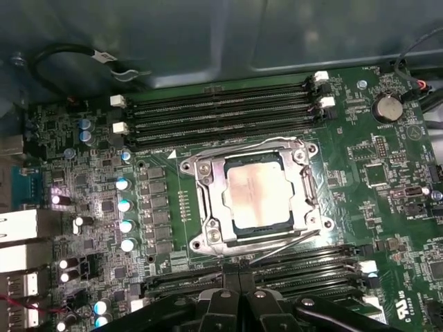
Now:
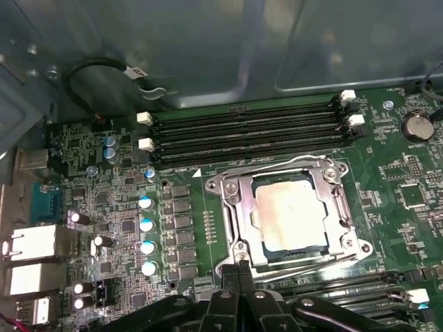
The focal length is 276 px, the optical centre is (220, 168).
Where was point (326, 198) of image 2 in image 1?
[294, 178]
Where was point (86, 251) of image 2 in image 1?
[69, 229]
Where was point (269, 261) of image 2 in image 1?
[238, 237]
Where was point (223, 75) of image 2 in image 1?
[195, 57]
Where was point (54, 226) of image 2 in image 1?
[35, 210]
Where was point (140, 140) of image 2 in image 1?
[114, 124]
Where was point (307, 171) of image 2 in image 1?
[278, 152]
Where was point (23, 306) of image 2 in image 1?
[13, 280]
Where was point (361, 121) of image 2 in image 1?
[332, 103]
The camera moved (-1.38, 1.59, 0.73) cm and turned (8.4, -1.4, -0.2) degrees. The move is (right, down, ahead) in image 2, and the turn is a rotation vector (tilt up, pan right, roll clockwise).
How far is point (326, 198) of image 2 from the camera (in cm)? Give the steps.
Same point in image 1: (294, 178)
Lens distortion: small
With the camera's turn undone = (294, 178) rotated by (-8.4, 1.4, 0.2) degrees = (302, 220)
Shift in x = 302 - 326 = -24 px
Pixels from centre = 302 - 220 = 82 px
Depth = (focal length · move right - pixels from centre · move ahead) / shift = (276 · (-1.38) - 82 · 0.73) / (-24) = (-380.88 - 59.86) / (-24) = -440.74 / (-24) = 18.4 cm
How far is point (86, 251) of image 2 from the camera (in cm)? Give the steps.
Same point in image 1: (69, 229)
Lens distortion: small
With the camera's turn undone = (69, 229) rotated by (-8.4, 1.4, 0.2) degrees = (71, 272)
Shift in y = 272 - 251 = 21 px
Pixels from centre = 272 - 168 = 104 px
Depth = (focal length · move down - pixels from centre · move ahead) / shift = (276 · 1.59 - 104 · 0.73) / 21 = (438.84 - 75.92) / 21 = 362.92 / 21 = 17.3 cm
